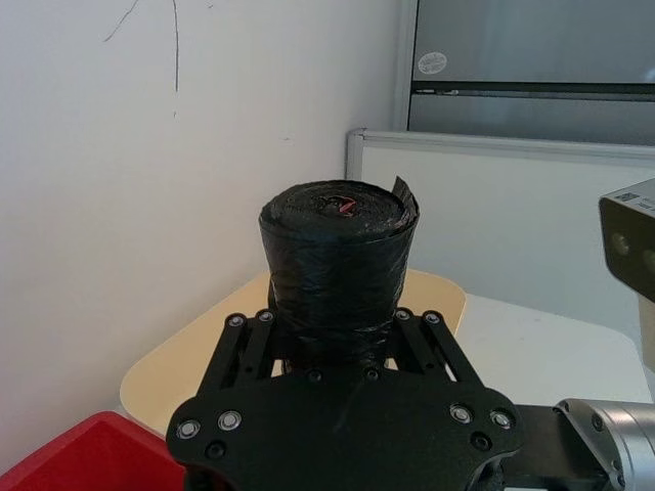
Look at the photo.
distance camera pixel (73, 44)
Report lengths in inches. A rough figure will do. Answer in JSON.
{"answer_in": 12}
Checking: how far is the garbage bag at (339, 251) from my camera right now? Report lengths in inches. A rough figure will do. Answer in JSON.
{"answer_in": 4}
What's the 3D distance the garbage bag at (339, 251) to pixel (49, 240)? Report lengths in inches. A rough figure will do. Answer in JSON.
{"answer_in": 12}
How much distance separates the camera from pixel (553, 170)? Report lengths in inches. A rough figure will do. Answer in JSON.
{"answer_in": 26}
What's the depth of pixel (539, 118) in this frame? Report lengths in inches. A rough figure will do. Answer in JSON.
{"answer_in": 35}
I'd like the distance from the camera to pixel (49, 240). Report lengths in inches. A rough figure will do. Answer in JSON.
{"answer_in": 13}
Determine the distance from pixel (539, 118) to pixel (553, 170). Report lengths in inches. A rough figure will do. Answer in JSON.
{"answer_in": 12}
